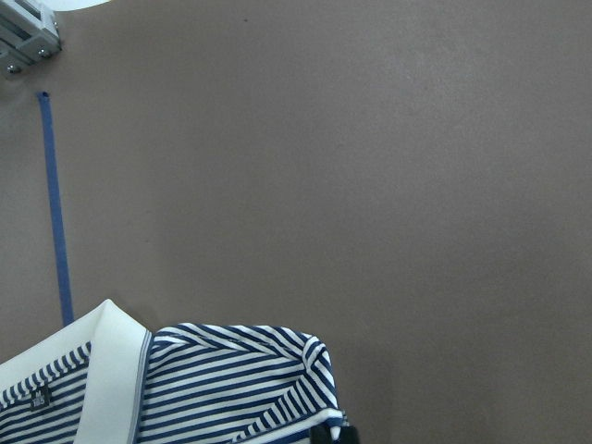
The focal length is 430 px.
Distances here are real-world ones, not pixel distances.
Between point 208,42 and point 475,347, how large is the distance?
27.9cm

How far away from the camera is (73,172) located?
33.3cm

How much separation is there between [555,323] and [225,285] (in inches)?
7.51

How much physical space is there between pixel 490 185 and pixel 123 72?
0.286 m

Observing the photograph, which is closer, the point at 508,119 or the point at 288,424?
the point at 288,424

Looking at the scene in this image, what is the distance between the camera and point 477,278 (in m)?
0.239

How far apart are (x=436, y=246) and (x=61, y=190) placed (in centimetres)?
28.0

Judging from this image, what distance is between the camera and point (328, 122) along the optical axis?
28.4 centimetres

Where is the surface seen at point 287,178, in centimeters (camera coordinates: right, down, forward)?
(-0.7, -2.8, 28.3)

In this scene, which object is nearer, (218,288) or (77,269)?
(218,288)

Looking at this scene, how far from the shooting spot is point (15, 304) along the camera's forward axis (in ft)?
1.054

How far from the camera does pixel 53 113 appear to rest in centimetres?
35.3

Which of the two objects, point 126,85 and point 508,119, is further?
point 126,85

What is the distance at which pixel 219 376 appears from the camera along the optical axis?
10.27 inches

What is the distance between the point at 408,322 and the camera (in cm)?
24.4

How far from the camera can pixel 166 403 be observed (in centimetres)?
26.8

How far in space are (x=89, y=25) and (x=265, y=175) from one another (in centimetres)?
22.0

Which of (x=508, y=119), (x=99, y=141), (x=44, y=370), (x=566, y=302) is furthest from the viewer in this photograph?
(x=99, y=141)

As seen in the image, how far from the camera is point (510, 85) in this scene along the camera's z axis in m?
0.257

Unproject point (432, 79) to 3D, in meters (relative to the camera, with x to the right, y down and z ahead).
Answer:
(0.086, -0.090, 0.271)

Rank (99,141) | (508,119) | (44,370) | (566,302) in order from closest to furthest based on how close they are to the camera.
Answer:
1. (566,302)
2. (508,119)
3. (44,370)
4. (99,141)

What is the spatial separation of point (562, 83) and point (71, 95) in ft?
1.170

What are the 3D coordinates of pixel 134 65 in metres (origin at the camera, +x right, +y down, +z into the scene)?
(-0.130, -0.124, 0.341)
